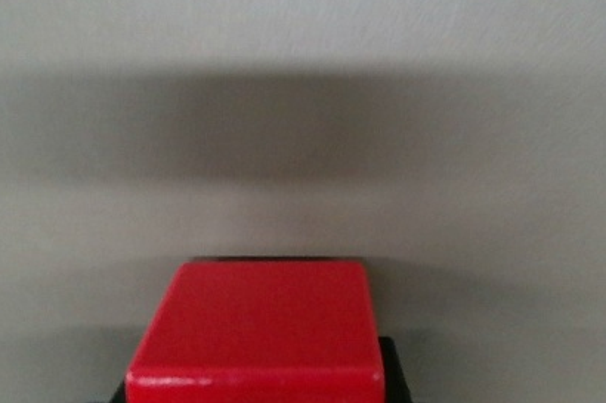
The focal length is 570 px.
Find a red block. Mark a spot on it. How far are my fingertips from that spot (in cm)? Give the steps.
Where the fingertips would meet: at (270, 367), depth ≈ 16.4 cm
Red block: at (253, 380), depth ≈ 11.0 cm
Ahead = object depth - fingertip depth = 11.0 - 16.4 = -5.4 cm
Right of the fingertips ≈ 0.0 cm
Down from the fingertips ≈ -1.8 cm
Straight-line distance = √(ahead² + right² + down²) = √((-5.4)² + 0.0² + (-1.8)²) = 5.7 cm
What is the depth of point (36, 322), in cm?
16.2
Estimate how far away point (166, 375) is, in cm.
11.0
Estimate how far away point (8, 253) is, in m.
0.157
